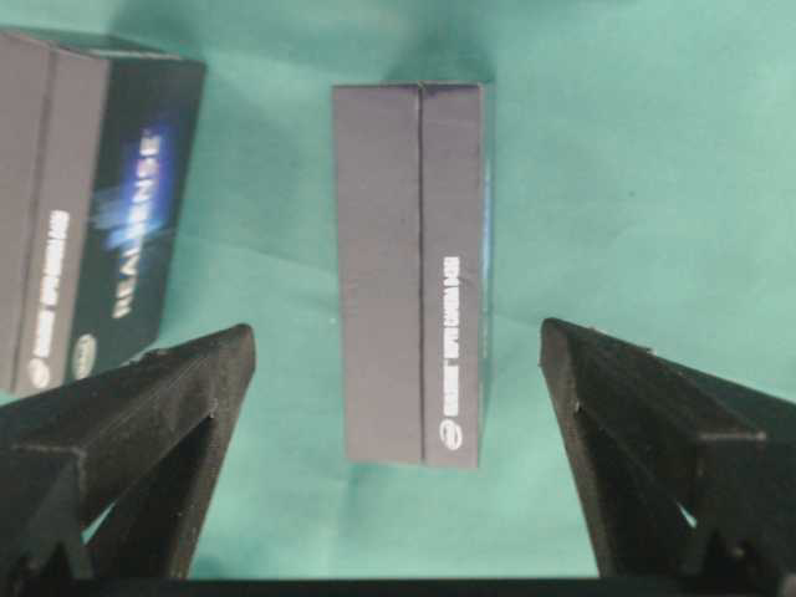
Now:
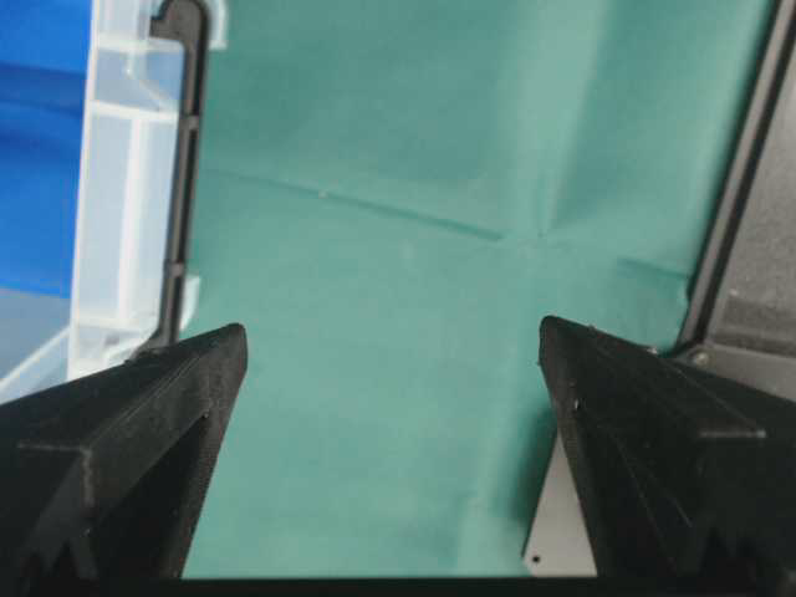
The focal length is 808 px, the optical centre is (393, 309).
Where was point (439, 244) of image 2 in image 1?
out of view
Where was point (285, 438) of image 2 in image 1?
[789, 159]
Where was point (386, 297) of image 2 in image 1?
out of view
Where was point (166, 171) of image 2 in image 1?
out of view
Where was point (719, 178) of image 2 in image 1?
out of view
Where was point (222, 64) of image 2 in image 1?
out of view
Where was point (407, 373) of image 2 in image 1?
out of view
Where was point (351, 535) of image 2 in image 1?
out of view
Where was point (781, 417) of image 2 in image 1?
on the gripper
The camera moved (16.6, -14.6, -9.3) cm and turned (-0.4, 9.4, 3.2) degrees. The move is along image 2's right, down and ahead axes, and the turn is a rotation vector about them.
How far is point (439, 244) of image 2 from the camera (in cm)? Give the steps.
Same point in image 1: out of view, so can't triangulate
Estimated depth ≈ 42.5 cm
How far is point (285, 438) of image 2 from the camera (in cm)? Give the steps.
Same point in image 1: (789, 159)
Lens distortion: small
Corrected for the turn = (789, 159) rotated by (0.4, -9.4, -3.2) degrees = (628, 146)
Parallax in x = 628 − 285 = 343 px
Pixels from centre = 628 − 393 = 235 px
Depth = (focal length × move right − pixels from centre × move ahead) ÷ parallax = (808 × 16.6 − 235 × (-9.3)) ÷ 343 = (13412.8 − (-2185.5)) ÷ 343 = 15598.3 ÷ 343 = 45.5 cm
